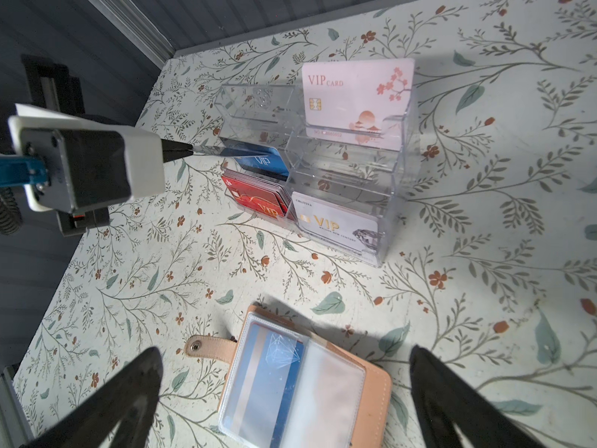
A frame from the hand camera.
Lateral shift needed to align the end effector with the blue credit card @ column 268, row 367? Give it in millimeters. left by 14 millimeters
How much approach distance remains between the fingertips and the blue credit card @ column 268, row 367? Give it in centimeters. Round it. 9 centimeters
